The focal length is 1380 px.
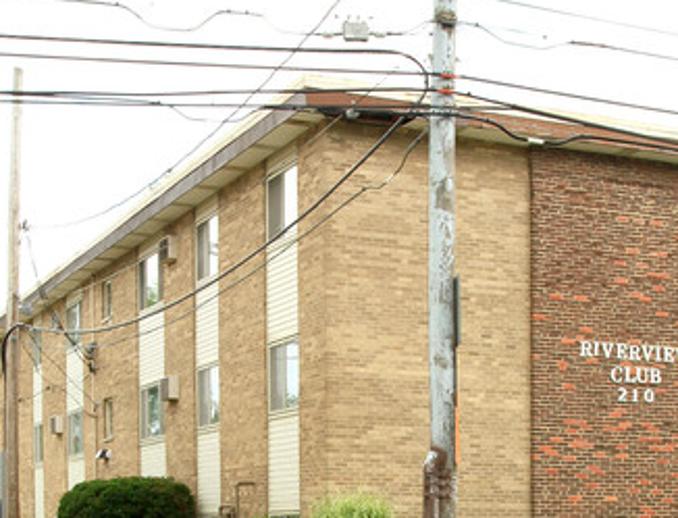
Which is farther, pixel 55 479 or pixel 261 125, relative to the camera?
pixel 55 479

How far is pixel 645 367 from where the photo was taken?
23986 millimetres

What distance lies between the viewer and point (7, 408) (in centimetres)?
3127

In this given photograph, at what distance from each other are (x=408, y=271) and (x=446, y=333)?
513cm

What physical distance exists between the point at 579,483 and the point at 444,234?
7421 millimetres

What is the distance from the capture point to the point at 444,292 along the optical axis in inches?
691

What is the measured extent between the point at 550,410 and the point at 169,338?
9.62m

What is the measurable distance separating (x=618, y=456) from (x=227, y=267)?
26.8ft

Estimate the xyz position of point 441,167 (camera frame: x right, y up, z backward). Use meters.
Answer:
(1.32, 1.17, -17.71)

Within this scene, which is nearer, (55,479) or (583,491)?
(583,491)

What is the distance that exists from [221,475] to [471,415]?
18.8ft

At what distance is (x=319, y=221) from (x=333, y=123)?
5.19ft

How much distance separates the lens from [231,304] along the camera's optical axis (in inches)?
1027

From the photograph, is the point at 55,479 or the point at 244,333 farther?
the point at 55,479

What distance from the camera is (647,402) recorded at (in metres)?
23.9

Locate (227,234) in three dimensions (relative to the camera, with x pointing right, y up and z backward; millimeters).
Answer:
(-2117, 472, -26452)

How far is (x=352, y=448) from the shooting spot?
71.1 feet

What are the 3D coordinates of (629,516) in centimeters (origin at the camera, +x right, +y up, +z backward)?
(496, -441, -2336)

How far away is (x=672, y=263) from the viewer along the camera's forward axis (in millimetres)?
24469

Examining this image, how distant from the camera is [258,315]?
2477 cm

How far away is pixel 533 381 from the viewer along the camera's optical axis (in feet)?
75.8
